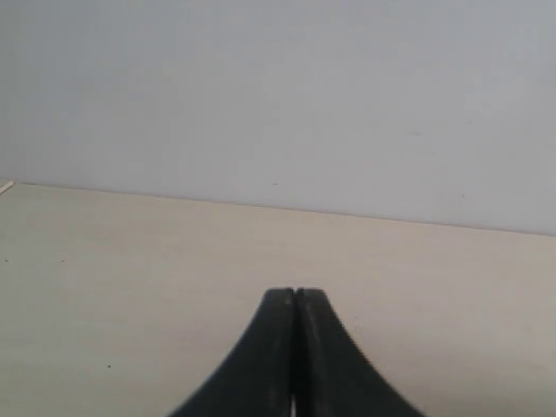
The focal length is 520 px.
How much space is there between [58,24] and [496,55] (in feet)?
1.636

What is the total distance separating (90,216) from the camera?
63.7 centimetres

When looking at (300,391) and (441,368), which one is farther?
(441,368)

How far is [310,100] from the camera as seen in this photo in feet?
2.026

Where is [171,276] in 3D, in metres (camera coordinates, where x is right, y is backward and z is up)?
(-0.108, -0.535, -0.068)

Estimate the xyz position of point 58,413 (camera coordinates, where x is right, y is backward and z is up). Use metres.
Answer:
(-0.152, -0.375, -0.142)

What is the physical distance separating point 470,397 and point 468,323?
9.9 centimetres

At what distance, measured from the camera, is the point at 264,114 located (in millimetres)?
632

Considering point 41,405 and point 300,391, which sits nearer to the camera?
point 300,391

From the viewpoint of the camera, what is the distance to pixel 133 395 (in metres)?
0.394

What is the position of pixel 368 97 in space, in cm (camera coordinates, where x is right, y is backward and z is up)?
(10.8, -60.9, 13.2)

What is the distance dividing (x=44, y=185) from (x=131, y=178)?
4.75 inches

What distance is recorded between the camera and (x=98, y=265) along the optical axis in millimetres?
544

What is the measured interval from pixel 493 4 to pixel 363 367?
0.563m

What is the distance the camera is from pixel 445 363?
1.462 ft

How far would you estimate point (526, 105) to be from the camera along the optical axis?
0.595 meters

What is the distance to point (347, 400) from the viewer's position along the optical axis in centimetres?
7.4

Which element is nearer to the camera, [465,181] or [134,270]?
[134,270]

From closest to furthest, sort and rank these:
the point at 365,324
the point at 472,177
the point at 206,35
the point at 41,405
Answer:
the point at 41,405 → the point at 365,324 → the point at 206,35 → the point at 472,177

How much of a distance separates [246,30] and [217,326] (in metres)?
0.327

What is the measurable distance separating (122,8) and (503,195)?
0.512 metres

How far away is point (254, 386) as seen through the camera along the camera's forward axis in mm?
77

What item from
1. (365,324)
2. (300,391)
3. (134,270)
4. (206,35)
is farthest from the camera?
(206,35)
